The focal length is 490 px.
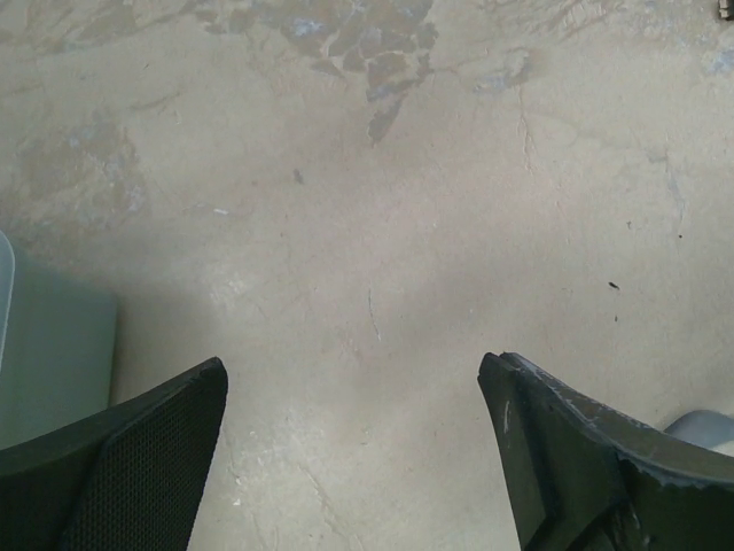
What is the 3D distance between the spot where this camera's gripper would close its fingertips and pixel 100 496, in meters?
0.081

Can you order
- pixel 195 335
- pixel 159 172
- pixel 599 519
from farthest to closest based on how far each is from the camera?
pixel 159 172 → pixel 195 335 → pixel 599 519

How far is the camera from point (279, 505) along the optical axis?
281mm

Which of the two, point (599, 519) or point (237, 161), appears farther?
point (237, 161)

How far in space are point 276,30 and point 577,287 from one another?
10.27 inches

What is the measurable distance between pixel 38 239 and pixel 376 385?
0.234 metres

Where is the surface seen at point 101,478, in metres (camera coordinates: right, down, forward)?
(-0.042, 0.032, 0.080)

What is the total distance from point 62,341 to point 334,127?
0.196m

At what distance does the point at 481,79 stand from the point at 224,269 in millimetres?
206

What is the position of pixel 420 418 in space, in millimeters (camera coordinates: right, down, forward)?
(31, 83, 284)

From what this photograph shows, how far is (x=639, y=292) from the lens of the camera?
0.947 ft

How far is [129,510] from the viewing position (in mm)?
89

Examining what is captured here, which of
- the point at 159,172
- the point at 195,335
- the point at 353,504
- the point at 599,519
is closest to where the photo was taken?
the point at 599,519

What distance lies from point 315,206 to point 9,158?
207 millimetres

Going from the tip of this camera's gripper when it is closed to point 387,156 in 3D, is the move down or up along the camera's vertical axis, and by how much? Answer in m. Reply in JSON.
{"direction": "up", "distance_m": 0.101}

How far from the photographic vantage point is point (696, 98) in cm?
30.9

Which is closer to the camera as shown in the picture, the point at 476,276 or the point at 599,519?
the point at 599,519

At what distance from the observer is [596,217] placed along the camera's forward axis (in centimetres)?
29.9

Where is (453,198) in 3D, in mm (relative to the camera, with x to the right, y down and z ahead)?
(54, -48, 307)

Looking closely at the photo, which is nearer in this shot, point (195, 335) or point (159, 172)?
point (195, 335)

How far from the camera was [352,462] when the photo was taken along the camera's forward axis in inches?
11.12

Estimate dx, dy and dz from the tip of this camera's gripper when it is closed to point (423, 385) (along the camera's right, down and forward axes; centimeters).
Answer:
(3.4, 3.9, 13.9)

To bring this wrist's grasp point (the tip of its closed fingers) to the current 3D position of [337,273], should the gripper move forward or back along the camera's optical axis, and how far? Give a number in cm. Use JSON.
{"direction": "forward", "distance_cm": 15.5}

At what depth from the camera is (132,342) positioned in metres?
0.304

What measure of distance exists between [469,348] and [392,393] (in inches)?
2.06

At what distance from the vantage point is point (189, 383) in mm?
116

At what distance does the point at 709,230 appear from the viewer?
29.2 centimetres
